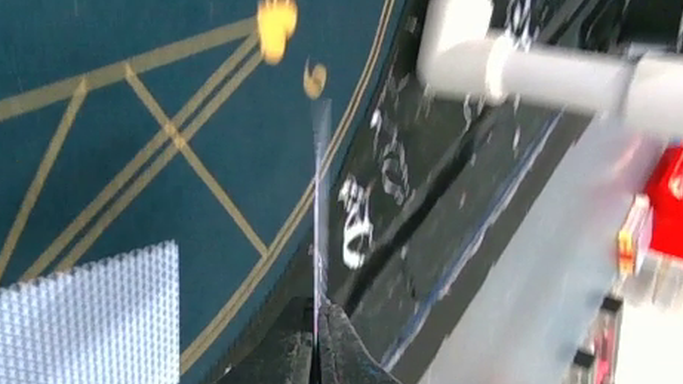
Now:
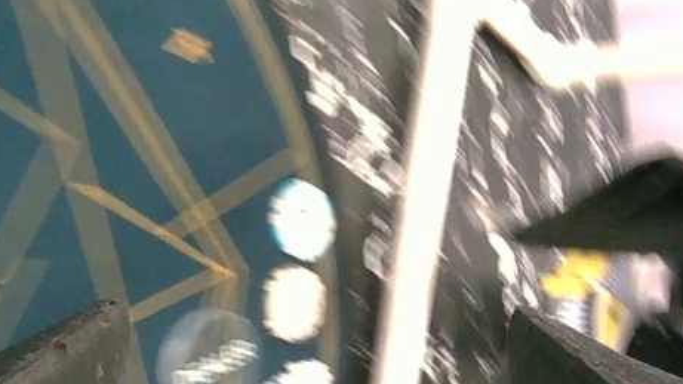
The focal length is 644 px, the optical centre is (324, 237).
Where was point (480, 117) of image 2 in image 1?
out of view
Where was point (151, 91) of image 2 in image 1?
out of view
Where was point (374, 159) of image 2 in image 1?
out of view
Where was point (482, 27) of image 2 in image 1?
out of view
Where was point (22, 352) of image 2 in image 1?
on the gripper
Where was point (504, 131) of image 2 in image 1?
out of view
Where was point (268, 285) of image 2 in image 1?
out of view
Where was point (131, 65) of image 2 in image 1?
out of view
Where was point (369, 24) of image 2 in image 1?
out of view
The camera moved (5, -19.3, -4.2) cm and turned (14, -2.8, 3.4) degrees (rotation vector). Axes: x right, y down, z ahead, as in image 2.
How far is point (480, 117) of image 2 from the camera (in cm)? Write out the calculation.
Same point in image 1: out of view, so can't triangulate
Depth ≈ 51.0 cm
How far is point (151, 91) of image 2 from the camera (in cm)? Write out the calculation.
Same point in image 1: out of view, so can't triangulate
Depth ≈ 27.0 cm
